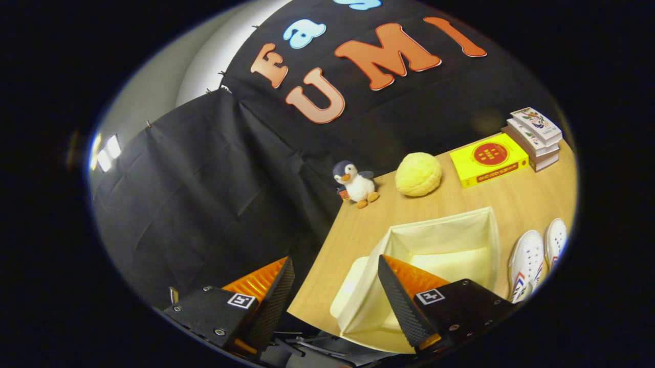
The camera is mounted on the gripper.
Report the depth value at point column 296, row 191. I need it in cm. Number only.
106.4
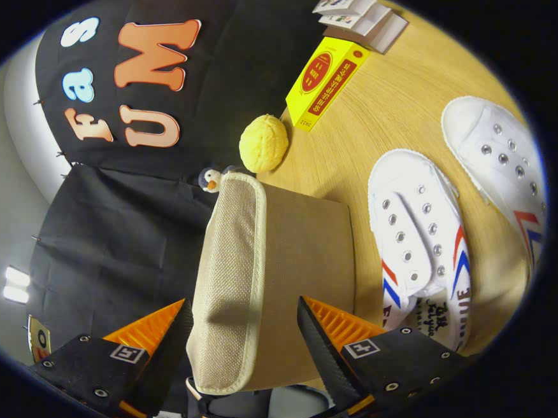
Report the depth value at the beige storage box near column 273, row 265. I need it in cm. Number only.
19.2
